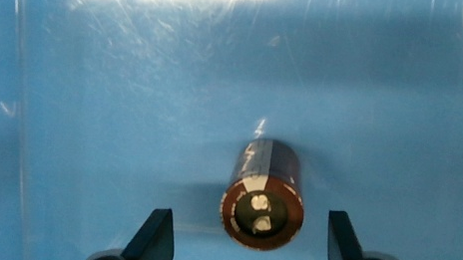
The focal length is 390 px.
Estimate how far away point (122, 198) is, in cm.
18.8
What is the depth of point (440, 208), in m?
0.180
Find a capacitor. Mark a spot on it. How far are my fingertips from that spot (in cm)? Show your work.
Where the fingertips would meet: pixel (249, 241), depth ≈ 16.4 cm
Capacitor: pixel (262, 206), depth ≈ 14.0 cm
Ahead = object depth − fingertip depth = 14.0 − 16.4 = -2.4 cm
Right of the fingertips ≈ 0.6 cm
Down from the fingertips ≈ -2.2 cm
Straight-line distance = √(ahead² + right² + down²) = √((-2.4)² + 0.6² + (-2.2)²) = 3.3 cm
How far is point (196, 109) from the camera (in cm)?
17.6
